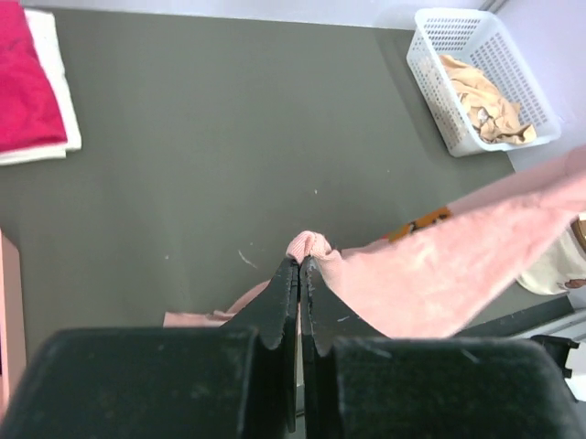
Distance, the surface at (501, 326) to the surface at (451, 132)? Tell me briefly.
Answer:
The Euclidean distance from the surface at (501, 326) to the surface at (451, 132) measures 16 in.
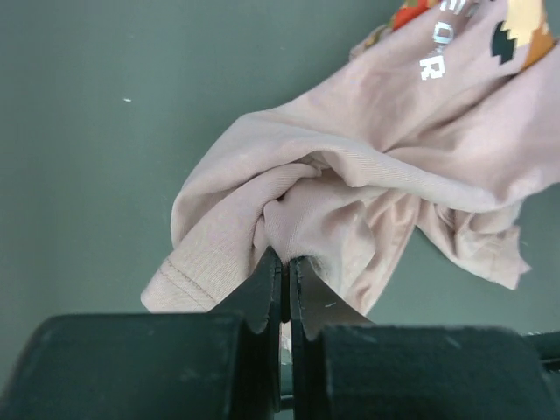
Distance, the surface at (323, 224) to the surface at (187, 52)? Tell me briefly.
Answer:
The Euclidean distance from the surface at (323, 224) to the surface at (187, 52) measures 8 in.
